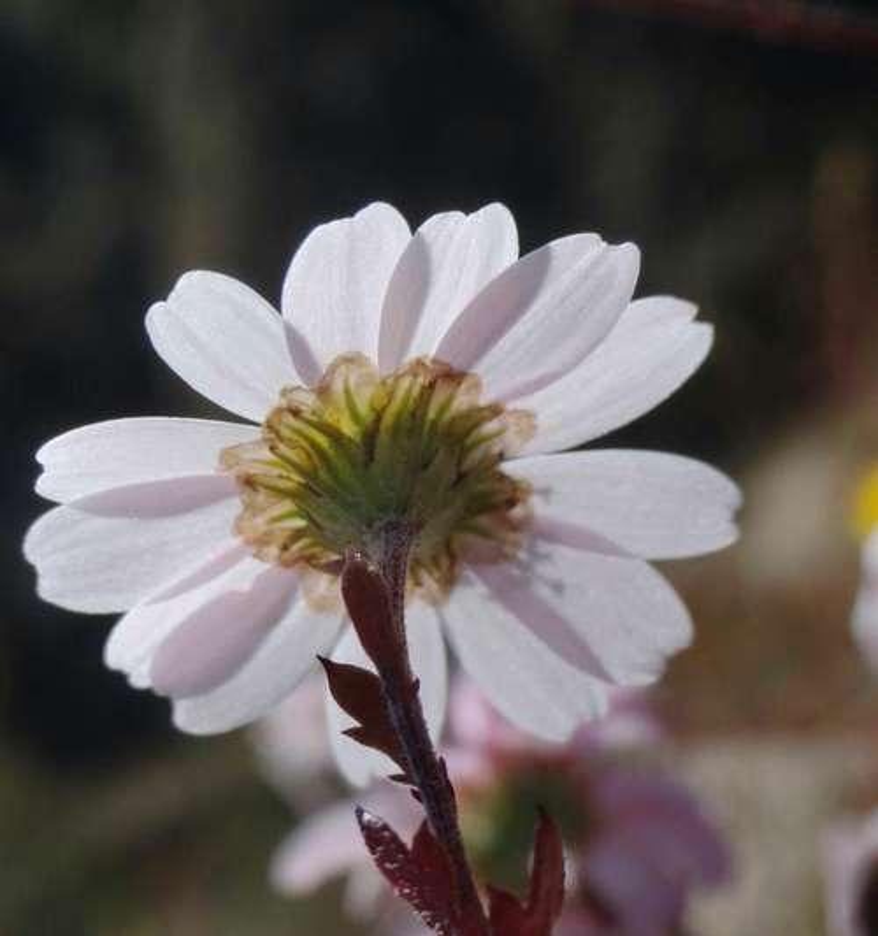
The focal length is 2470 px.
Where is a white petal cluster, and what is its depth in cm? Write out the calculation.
Pixel: (394, 320)
Endpoints: (25, 547), (699, 362)
Apparent size = sqrt((699 - 25)^2 + (547 - 362)^2) = 699 px
Actual size: about 2.5 cm
Distance = focal length * actual size / apparent size = 2470 * 2.5 / 699 = 8.8 cm
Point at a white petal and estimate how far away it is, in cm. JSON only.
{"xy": [634, 499], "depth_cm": 8.9}
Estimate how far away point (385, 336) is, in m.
0.085
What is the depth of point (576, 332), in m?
0.083
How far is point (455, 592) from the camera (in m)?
0.095
